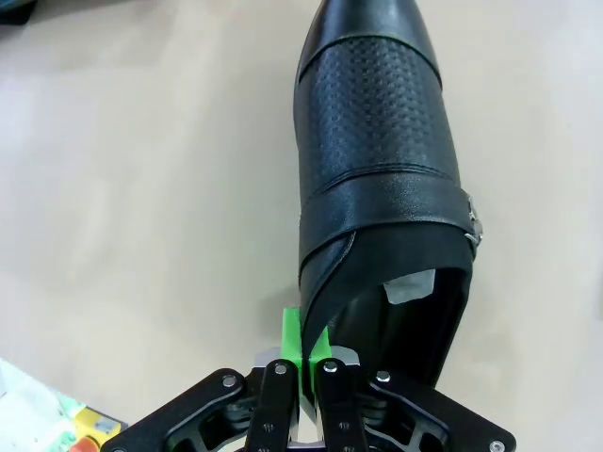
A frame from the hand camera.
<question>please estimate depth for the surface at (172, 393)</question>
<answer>Around 26.1 cm.</answer>
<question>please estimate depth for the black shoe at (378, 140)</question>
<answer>Around 12.0 cm.</answer>
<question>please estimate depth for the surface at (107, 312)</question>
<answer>Around 26.0 cm.</answer>
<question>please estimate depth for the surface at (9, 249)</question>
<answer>Around 26.8 cm.</answer>
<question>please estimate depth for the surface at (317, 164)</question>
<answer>Around 12.9 cm.</answer>
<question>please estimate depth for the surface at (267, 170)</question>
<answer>Around 23.8 cm.</answer>
